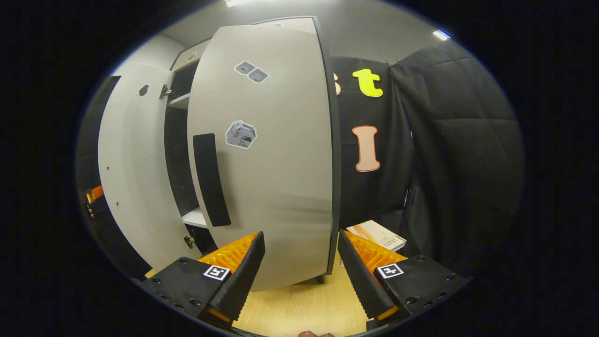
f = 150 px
So how far away from us is point (279, 217) in this picture? Report lengths in inches. Roughly is fine. Tell me briefly.
Roughly 11 inches from the viewpoint.
How far back from the lens is the book at (376, 236)? Report lengths in inches. Roughly is fine. Tell me briefly.
I'd estimate 22 inches.
Please report how much more distance separates the camera from point (403, 250) than from point (234, 184). Report lengths in inches. Roughly is fine. Tell me briefly.
Looks like 19 inches.
What's the depth to point (298, 129)? Report lengths in inches. Roughly is fine. Tell me briefly.
Its depth is about 10 inches.
What's the length of the vector from the book at (376, 236) to point (279, 217)? Report lengths in inches. Roughly is fine. Tell me briefly.
About 21 inches, straight-line.
Q: distance between point (276, 172) and point (202, 219)? Report lengths in inches. Roughly is fine. Tell me briefly.
Looks like 14 inches.
Point (293, 202) vs point (202, 219): is the first one farther from the camera? True or false?
false
distance from camera to point (276, 172)? Report lengths in inches. Roughly is fine. Tell me briefly.
Roughly 10 inches from the viewpoint.
